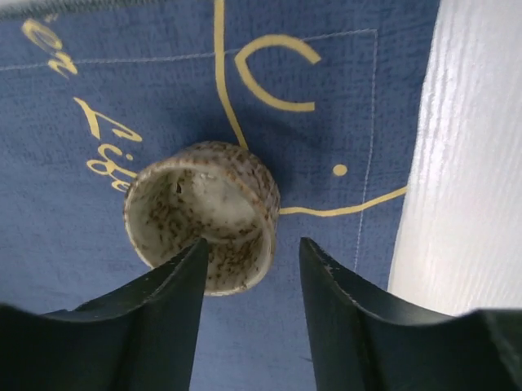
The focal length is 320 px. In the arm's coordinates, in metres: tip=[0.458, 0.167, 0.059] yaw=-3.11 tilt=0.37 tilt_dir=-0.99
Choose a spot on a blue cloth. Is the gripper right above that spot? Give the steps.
Blue cloth: pixel (157, 69)
Spot straight below the gripper: (261, 215)
Error right in the picture ~ -0.049 m
Error up in the picture ~ 0.069 m
Picture right, in the arm's axes = (cos(yaw), sin(yaw)) = (cos(-3.11), sin(-3.11)) = (-1.000, -0.032)
Picture up, in the arm's axes = (-sin(yaw), cos(yaw)) = (0.032, -1.000)
Move = error right * picture right + error up * picture up = -0.049 * (-1.000, -0.032) + 0.069 * (0.032, -1.000) = (0.051, -0.067) m
Goal = tip + move = (0.458, 0.167) + (0.051, -0.067) = (0.509, 0.100) m
Length of the move = sqrt(0.051**2 + (-0.067)**2) = 0.084 m
Lined up (within 0.02 m)? 0.084 >= 0.02, so no
